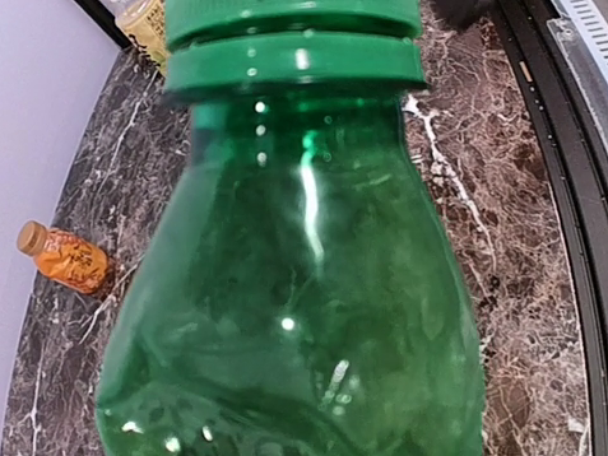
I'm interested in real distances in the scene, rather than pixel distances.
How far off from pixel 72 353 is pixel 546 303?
52.3cm

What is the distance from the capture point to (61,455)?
16.50 inches

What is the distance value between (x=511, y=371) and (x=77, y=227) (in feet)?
1.973

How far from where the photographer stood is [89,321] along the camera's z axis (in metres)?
0.495

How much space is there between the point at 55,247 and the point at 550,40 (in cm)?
59.6

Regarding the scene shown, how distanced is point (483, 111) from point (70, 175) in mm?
661

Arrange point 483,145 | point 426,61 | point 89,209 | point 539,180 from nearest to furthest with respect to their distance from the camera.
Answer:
point 539,180
point 483,145
point 426,61
point 89,209

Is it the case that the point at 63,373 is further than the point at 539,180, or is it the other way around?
the point at 63,373

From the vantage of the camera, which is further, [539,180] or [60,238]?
[60,238]

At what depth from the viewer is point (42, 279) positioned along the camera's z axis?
591 millimetres

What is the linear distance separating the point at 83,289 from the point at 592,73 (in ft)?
2.046

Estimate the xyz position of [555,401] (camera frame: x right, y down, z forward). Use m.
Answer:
(0.174, 0.120, 0.252)

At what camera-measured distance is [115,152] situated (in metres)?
0.648

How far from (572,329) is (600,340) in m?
0.024

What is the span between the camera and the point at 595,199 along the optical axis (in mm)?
298

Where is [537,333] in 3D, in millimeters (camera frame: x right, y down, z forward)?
(169, 76, 280)

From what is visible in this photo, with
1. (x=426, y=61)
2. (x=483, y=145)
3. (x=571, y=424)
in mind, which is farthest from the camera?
(x=426, y=61)

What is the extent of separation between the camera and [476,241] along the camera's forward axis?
0.334 meters

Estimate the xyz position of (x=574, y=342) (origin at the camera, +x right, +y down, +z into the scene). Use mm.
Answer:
(193, 81, 264)

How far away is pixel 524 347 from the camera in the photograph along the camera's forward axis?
281mm

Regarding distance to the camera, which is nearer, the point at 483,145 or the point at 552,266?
the point at 552,266

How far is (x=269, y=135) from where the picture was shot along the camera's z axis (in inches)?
2.22

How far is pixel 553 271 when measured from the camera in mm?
293
